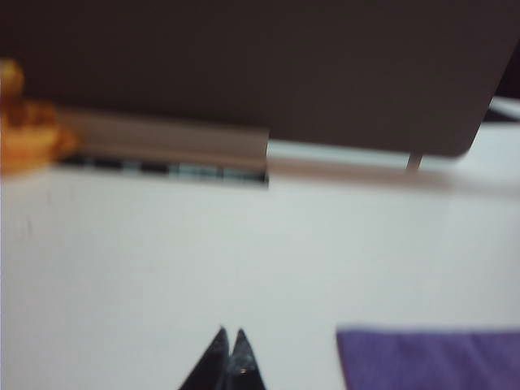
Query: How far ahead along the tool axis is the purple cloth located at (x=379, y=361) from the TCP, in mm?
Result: 163 mm
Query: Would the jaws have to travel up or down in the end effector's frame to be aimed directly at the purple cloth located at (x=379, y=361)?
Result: down
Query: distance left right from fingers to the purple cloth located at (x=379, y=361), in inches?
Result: 4.4 in right
